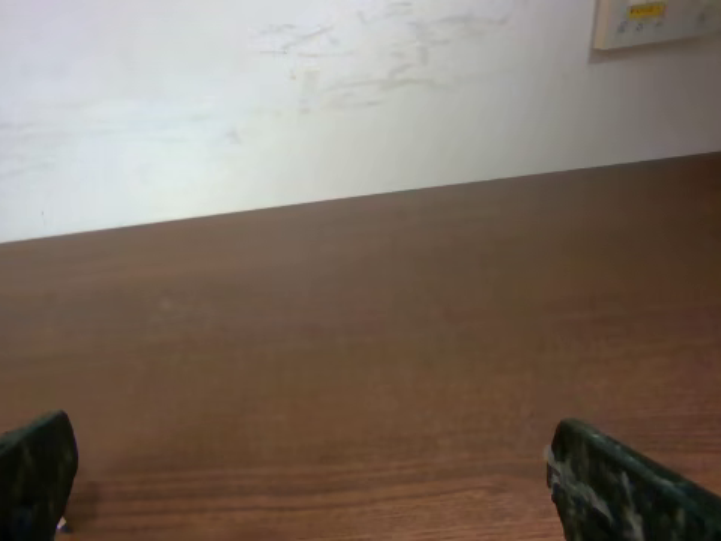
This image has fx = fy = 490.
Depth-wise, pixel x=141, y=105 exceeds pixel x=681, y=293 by 135 millimeters.
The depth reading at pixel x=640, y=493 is 74 millimeters.
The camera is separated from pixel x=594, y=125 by 604 millimeters.
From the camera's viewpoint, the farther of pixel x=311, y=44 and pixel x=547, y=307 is pixel x=311, y=44.
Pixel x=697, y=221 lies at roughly 495 millimeters from the camera.
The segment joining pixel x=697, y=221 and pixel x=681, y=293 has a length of 137 millimeters.
